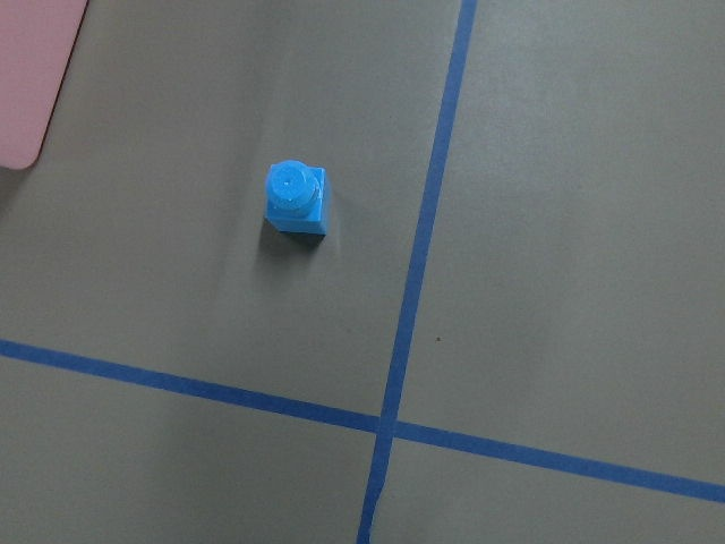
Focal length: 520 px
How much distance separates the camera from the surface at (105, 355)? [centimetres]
Approx. 32.1 centimetres.

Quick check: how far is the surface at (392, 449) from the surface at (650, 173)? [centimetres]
Approx. 23.2 centimetres.

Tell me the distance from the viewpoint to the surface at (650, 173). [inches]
Approx. 12.8 inches.

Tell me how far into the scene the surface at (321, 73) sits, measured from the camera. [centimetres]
Approx. 34.1 centimetres.

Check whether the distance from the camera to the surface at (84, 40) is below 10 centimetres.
No.

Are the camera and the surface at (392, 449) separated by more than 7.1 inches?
Yes.

